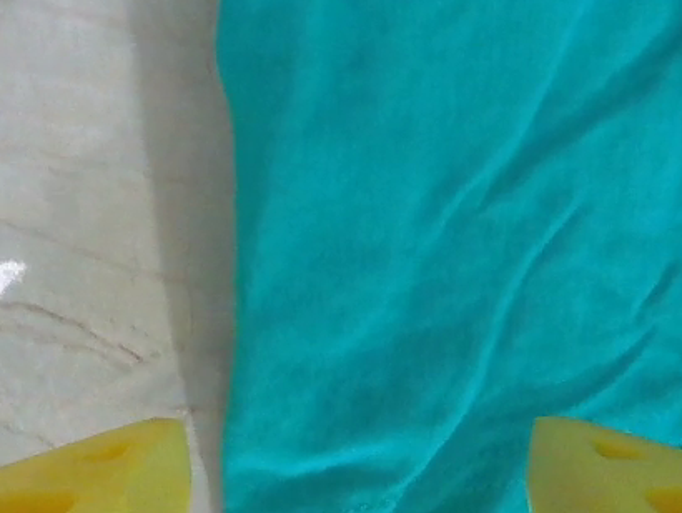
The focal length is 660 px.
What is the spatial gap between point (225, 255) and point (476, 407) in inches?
2.19

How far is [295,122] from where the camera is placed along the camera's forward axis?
0.103 m

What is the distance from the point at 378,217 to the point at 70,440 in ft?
0.219

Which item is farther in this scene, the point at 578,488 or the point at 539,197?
the point at 539,197

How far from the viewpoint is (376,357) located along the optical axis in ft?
0.384

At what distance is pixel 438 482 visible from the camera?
12.9cm

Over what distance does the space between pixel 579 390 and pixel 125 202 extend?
0.304 feet

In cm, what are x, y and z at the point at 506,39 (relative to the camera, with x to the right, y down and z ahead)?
(2.7, -3.5, 10.4)

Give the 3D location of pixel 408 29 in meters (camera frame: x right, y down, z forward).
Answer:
(0.011, -0.036, 0.101)

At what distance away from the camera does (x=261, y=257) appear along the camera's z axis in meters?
0.107

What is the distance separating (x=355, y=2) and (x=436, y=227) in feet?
0.132

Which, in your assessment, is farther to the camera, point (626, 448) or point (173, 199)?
point (173, 199)

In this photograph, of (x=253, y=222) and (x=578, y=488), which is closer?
(x=578, y=488)

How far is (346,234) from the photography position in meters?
0.110

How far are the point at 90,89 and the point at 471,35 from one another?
6.1cm

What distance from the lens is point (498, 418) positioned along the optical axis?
12.8cm

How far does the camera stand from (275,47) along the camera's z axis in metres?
0.099

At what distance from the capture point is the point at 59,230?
0.105 meters

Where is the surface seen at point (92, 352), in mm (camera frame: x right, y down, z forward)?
(-42, 16, 113)

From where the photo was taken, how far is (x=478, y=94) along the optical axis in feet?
0.350
